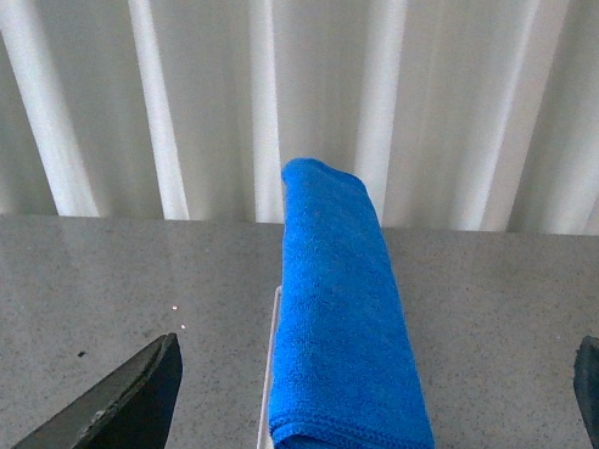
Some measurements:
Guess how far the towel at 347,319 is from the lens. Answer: 34.2 centimeters.
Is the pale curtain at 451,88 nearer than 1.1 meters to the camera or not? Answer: Yes.
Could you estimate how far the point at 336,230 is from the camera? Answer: 42.8 centimeters.
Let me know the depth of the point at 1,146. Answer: 73.8 centimeters.
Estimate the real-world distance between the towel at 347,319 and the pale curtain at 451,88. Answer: 43.0 centimeters.
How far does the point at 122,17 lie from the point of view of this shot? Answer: 63.0 centimeters.
